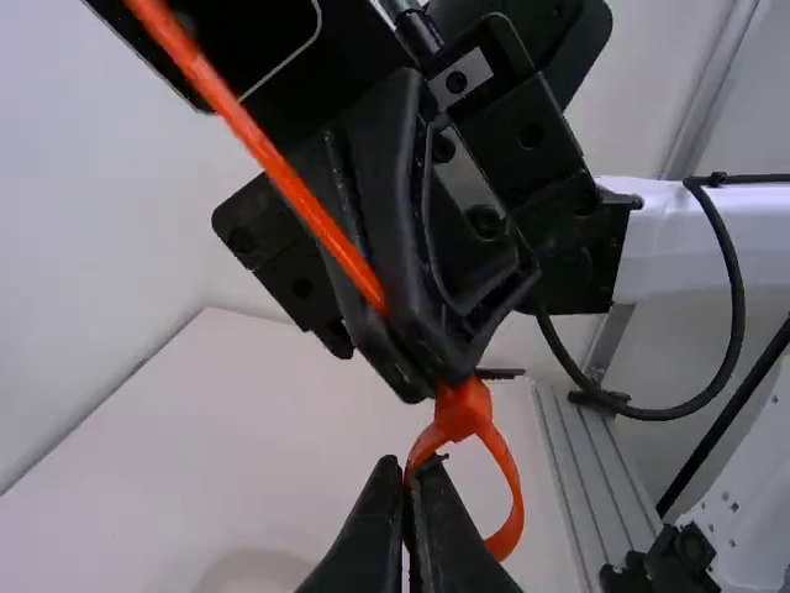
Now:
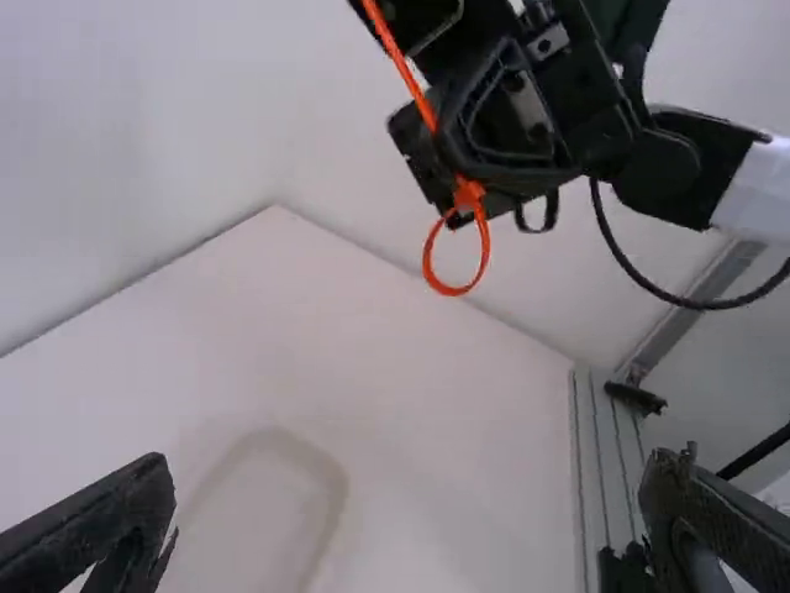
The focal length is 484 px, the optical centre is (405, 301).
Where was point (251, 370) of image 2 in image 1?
[207, 492]
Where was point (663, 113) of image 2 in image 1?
moved
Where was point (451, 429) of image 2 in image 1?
hidden
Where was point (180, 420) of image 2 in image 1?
[138, 573]
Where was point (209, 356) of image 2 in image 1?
[159, 491]
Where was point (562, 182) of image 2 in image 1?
moved
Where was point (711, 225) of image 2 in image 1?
moved
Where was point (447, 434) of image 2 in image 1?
hidden
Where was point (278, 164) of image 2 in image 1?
[197, 270]
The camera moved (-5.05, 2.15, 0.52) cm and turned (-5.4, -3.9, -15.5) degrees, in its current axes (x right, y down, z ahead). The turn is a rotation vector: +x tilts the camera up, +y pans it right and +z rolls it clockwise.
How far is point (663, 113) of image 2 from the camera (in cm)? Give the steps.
Same point in image 1: it moved, so can't triangulate
Estimated depth ≈ 26.0 cm
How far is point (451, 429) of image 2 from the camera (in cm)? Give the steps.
Same point in image 1: hidden, so can't triangulate
Estimated depth ≈ 67.1 cm
